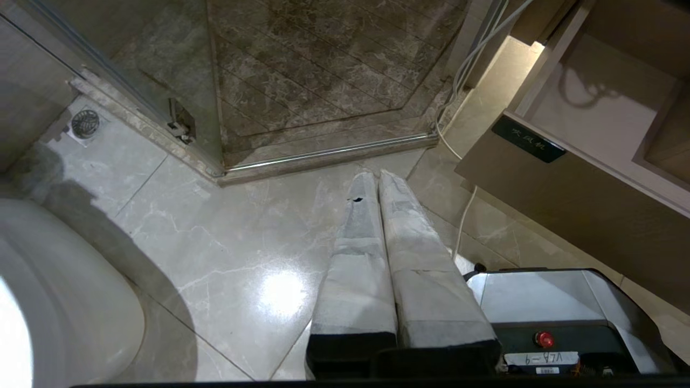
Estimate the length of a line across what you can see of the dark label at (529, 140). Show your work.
True span ≈ 9.9 cm
Endpoints: (496, 121), (557, 157)
Span in pixels = √((557 − 496)² + (157 − 121)²) = 71 px
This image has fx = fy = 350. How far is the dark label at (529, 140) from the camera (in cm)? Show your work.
Depth = focal length × true span / span in pixels = 350 × 9.9 / 71 = 48.8 cm
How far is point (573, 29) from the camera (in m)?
0.607
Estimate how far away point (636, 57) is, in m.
0.720
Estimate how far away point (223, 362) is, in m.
0.837
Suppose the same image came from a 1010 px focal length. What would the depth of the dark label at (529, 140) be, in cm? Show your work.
Depth = focal length × true span / span in pixels = 1010 × 9.9 / 71 = 140.8 cm
